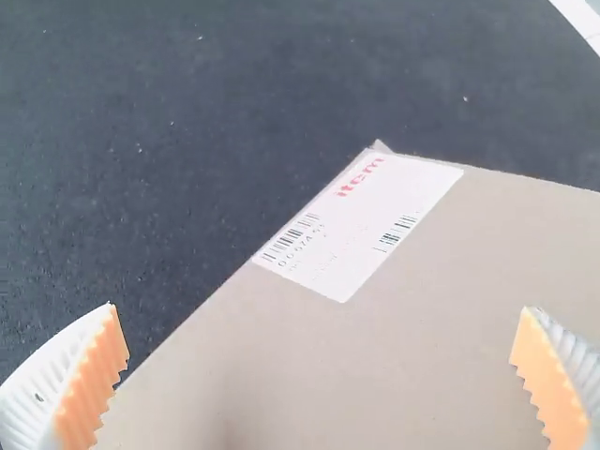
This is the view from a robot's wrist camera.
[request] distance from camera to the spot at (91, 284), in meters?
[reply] That's 0.242 meters.
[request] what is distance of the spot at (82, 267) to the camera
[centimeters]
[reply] Looks like 24.4 centimeters.
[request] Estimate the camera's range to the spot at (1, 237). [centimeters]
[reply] It's about 23.5 centimeters away.
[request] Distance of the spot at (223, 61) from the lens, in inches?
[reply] Approximately 12.6 inches.
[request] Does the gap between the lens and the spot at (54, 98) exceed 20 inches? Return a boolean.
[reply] False
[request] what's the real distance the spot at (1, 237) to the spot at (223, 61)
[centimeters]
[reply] Estimated: 18.3 centimeters.
